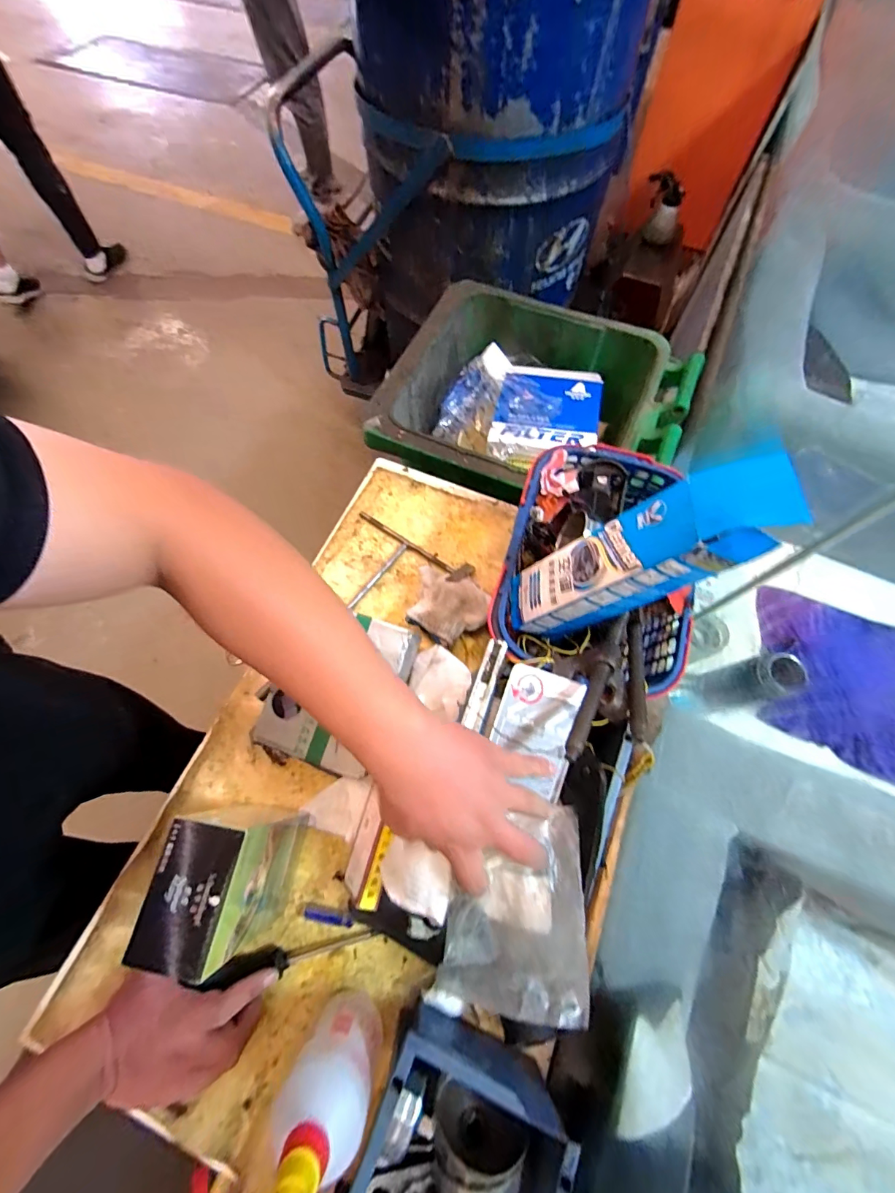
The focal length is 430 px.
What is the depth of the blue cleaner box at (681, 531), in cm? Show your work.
Edges: (517, 604), (801, 484)
Real size ≈ 31.1 cm
Size in the image = √((801 - 517)² + (604 - 484)²) = 308 px
Distance = focal length × real size / size in the image = 430 × 31.1 / 308 = 43.4 cm
